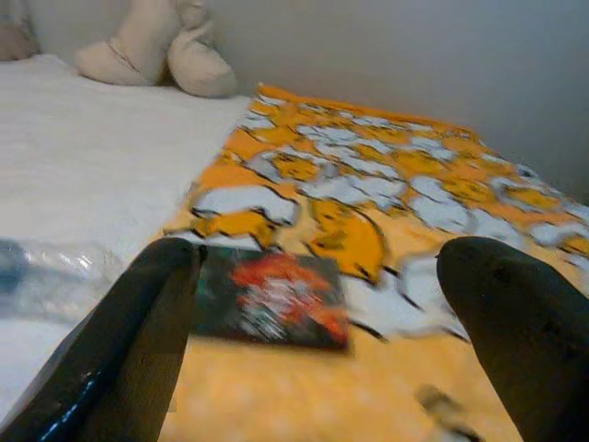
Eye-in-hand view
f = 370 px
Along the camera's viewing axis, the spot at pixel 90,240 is 41.1 centimetres out.
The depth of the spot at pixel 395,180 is 70.1 centimetres.
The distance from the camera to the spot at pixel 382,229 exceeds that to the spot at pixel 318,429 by 25.9 centimetres.
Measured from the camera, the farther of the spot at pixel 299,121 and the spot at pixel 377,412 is the spot at pixel 299,121.
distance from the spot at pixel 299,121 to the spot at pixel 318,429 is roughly 84.3 centimetres
